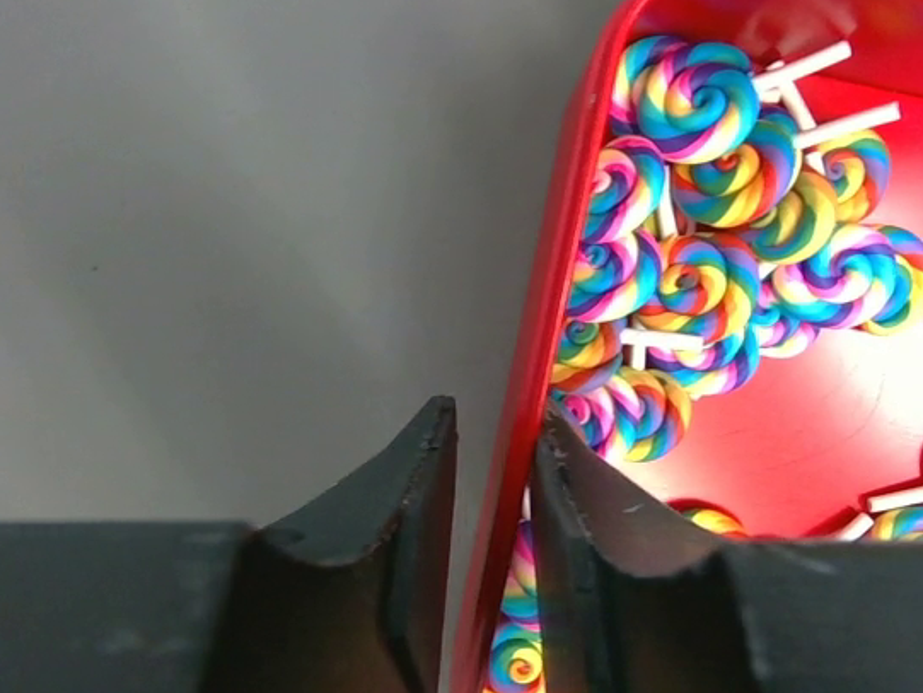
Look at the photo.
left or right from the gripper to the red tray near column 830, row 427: right
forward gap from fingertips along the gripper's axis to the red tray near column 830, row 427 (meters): 0.008
